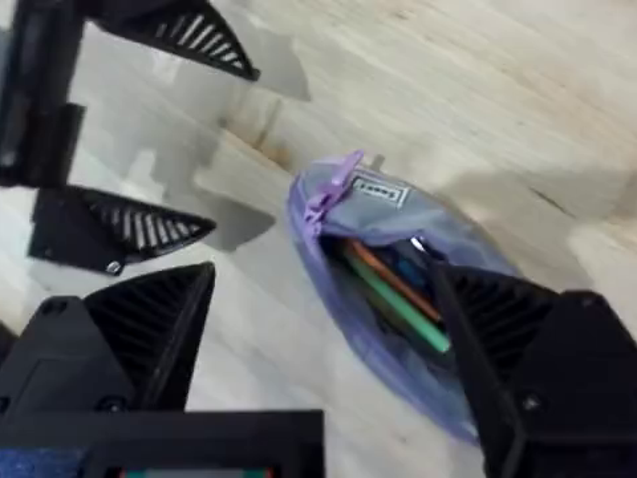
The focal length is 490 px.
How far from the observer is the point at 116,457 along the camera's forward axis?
0.303 feet

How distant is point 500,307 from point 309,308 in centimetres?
25.7

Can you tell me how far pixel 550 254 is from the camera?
345 mm

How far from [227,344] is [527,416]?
13.39 inches

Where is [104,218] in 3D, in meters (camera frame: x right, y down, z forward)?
(-0.127, -0.012, 0.286)

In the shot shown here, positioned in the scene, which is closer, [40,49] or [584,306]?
[584,306]

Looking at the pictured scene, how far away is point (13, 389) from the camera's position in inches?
4.39

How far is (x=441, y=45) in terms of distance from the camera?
35.6cm

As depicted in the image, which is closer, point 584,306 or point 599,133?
point 584,306

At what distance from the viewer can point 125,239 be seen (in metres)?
0.290

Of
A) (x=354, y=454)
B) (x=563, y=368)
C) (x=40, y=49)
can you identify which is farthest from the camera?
(x=354, y=454)

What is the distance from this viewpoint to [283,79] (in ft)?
1.283

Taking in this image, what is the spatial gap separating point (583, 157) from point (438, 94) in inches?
4.29

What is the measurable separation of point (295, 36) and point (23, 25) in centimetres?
20.4

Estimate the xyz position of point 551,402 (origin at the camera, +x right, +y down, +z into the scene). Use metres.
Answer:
(0.053, 0.037, 0.111)

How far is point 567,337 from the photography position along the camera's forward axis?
0.129m

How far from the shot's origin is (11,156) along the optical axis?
25.2 centimetres
